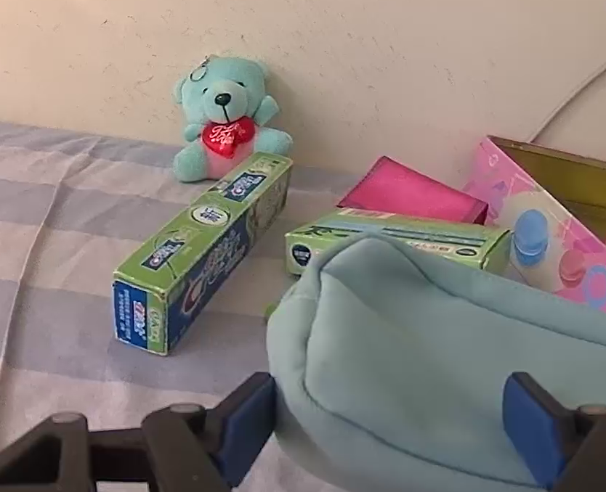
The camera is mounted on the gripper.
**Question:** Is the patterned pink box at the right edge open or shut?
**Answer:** Open at the top

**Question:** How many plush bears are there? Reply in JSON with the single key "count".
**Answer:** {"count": 1}

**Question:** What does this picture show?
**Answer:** A gripper is at a pale teal fabric pouch on a striped cloth, with green cartons, a small teal teddy bear, a bright pink item and a patterned pink box behind it.

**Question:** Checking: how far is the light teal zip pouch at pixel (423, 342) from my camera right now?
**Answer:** Roughly 5.9 inches from the viewpoint.

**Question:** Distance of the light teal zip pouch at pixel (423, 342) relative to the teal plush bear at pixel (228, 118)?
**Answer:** The distance is about 12.2 inches.

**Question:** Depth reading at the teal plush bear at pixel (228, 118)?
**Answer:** Its depth is about 16.4 inches.

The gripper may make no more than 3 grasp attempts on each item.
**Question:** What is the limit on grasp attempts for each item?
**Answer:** The limit is 3 grasp attempts per item.

